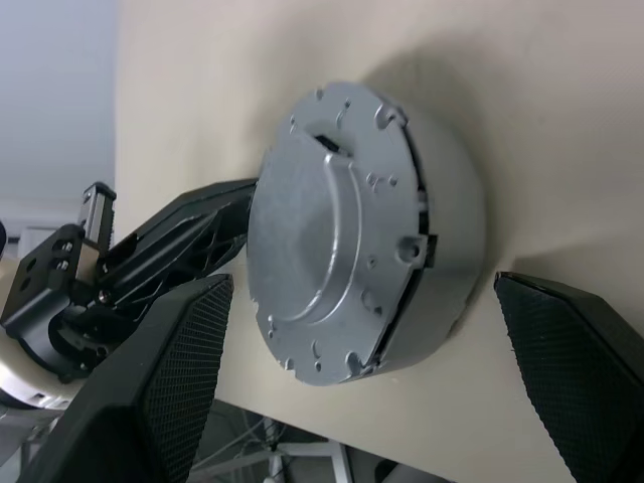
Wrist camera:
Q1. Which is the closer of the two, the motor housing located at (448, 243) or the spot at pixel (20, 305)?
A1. The motor housing located at (448, 243).

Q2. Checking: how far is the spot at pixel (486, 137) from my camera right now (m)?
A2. Approximately 0.116 metres.

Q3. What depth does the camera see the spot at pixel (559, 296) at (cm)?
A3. Approximately 7.5 centimetres.

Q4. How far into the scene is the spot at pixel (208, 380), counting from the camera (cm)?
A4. Approximately 8.2 centimetres.

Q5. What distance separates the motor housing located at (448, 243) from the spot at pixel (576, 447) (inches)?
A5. Approximately 1.8 inches.

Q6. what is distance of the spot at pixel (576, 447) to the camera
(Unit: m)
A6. Approximately 0.070 metres.

